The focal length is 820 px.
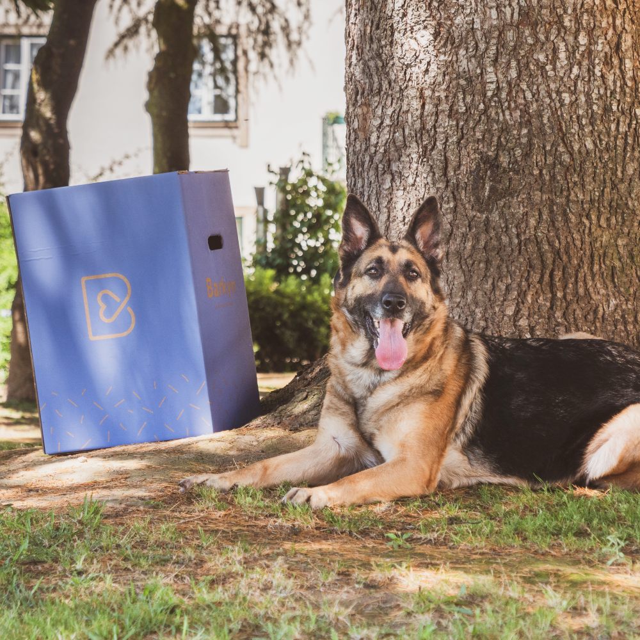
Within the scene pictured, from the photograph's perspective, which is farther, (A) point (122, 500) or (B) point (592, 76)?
(B) point (592, 76)

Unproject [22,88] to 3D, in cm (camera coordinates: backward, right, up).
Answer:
(-1725, -622, 484)

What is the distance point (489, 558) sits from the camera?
122 inches

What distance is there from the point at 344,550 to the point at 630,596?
1.08 metres

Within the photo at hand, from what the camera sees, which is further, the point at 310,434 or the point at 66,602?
the point at 310,434

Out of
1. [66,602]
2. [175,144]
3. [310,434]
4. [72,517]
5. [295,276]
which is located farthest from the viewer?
[295,276]

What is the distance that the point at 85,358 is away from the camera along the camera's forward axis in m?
5.44

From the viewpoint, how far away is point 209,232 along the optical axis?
5465 mm

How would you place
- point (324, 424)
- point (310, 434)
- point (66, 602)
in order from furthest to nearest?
point (310, 434), point (324, 424), point (66, 602)

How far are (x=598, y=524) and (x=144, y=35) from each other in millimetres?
10397

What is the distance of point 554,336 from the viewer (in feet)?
16.9

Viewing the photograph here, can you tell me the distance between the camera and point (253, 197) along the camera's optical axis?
54.5ft

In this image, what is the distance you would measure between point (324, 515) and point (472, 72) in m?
2.94

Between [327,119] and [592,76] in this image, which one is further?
[327,119]

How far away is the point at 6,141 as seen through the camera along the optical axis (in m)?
17.2

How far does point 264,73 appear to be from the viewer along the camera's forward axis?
1174cm

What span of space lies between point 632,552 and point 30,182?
789 cm

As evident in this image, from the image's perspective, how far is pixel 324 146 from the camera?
16219 millimetres

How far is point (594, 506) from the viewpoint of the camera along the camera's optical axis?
3.77 meters

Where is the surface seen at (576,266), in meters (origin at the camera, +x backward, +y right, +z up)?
(-5.12, 1.60, 0.33)

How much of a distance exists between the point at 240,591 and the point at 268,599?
12 cm

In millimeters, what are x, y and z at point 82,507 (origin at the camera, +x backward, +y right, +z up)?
(-3746, -1081, -851)

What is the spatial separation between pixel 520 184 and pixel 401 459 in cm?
201
